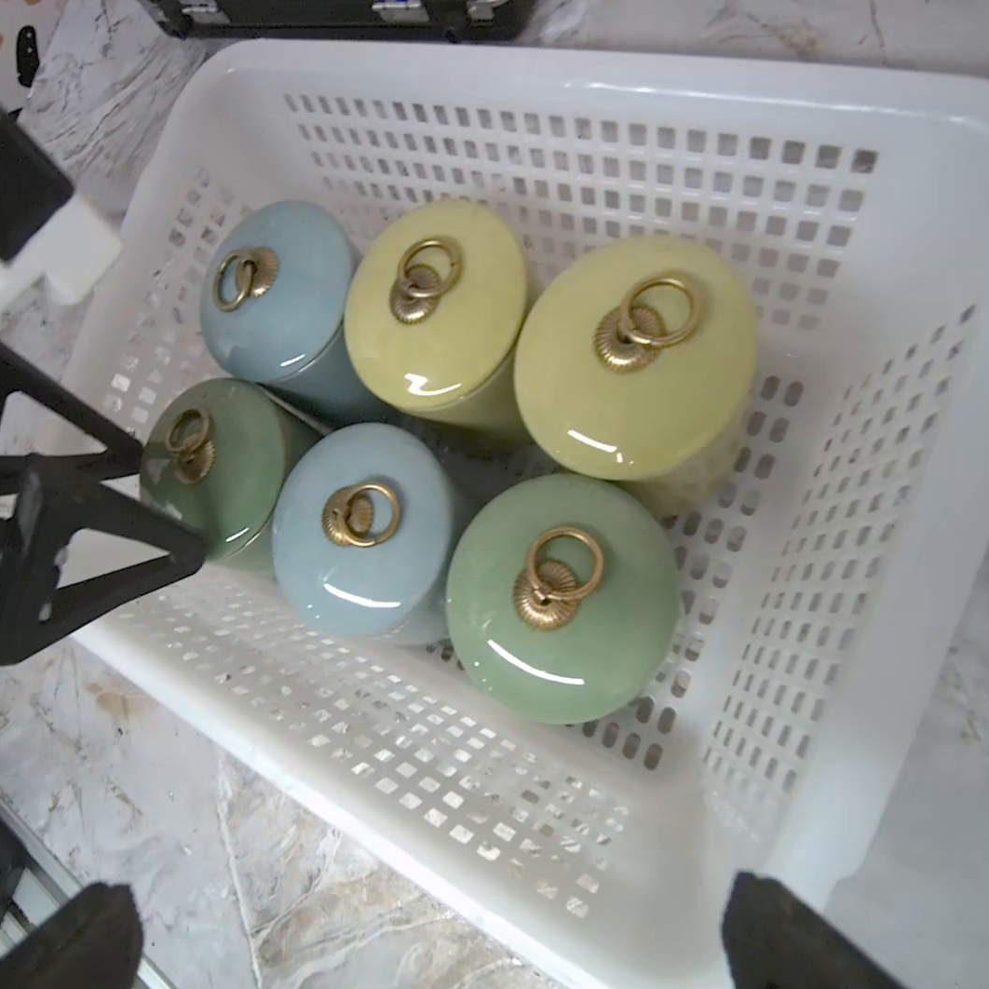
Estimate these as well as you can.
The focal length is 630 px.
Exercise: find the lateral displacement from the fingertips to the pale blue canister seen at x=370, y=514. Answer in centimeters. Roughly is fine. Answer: I'd say 3 cm to the left.
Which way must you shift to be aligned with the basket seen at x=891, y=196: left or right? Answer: It's right for the basket seen at x=891, y=196.
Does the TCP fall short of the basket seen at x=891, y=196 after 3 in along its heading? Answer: Yes.
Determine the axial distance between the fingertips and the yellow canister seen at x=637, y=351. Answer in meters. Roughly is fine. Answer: Approximately 0.15 m.
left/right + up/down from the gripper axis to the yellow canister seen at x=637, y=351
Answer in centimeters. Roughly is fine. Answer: You'd move 6 cm to the right and 5 cm up.
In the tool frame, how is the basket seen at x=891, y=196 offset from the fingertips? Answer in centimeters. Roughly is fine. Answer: In the end effector's own frame, reaching the basket seen at x=891, y=196 takes a move of 14 cm to the right, 9 cm up and 16 cm forward.
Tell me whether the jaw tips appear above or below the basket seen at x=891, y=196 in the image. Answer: The jaw tips appear below the basket seen at x=891, y=196 in the image.
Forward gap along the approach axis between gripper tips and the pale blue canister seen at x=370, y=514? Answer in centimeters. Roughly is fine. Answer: Looks like 15 cm.
